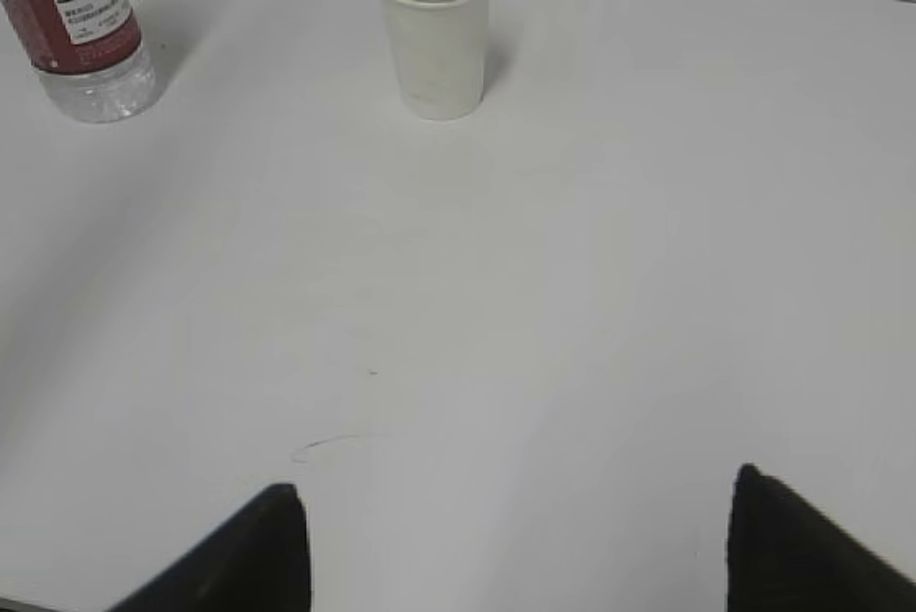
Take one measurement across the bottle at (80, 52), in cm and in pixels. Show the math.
Actual span ≈ 6.1 cm
Endpoints: (36, 68), (140, 32)
Apparent span = √((140 − 36)² + (68 − 32)²) = 110 px
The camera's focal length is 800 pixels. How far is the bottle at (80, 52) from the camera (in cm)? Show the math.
Distance from the camera = focal length × actual span / apparent span = 800 × 6.1 / 110 = 44.4 cm
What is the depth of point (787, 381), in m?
0.404
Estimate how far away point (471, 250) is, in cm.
44.8
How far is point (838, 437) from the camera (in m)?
0.385
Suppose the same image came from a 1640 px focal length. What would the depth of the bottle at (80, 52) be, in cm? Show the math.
Distance from the camera = focal length × actual span / apparent span = 1640 × 6.1 / 110 = 90.9 cm
